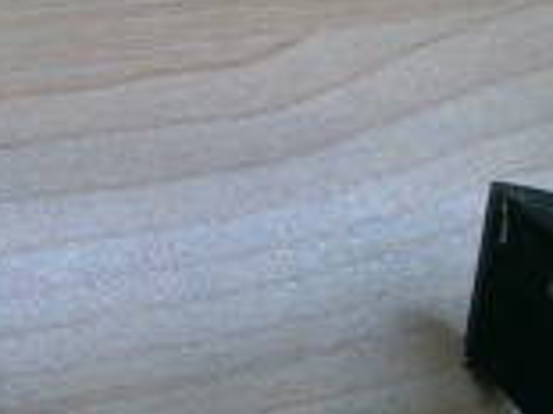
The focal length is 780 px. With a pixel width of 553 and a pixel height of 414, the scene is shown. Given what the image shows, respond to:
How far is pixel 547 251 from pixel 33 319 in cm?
6.3

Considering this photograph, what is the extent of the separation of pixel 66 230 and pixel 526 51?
0.271 ft

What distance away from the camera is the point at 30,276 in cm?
10.5

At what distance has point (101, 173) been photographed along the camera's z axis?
114 mm

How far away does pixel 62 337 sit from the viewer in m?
0.102

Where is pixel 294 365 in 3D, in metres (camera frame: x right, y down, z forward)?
(0.002, 0.021, 0.107)

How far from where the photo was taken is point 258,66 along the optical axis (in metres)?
0.129

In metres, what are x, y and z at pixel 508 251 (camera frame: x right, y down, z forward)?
(0.025, 0.005, 0.092)

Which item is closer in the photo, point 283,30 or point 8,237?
point 8,237

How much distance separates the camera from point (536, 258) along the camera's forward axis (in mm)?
88

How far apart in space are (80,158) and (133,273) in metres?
0.020

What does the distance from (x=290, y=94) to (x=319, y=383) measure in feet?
0.152

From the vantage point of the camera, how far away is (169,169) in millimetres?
117

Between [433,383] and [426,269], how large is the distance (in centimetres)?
1.6

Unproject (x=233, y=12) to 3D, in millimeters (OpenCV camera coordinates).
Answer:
(-8, -33, 133)

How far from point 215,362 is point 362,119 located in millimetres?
46

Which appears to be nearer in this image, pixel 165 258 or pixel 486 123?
pixel 165 258

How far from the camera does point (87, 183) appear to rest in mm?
113

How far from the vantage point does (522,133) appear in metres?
0.132

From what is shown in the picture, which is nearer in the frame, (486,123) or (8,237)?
(8,237)

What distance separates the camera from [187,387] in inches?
4.04
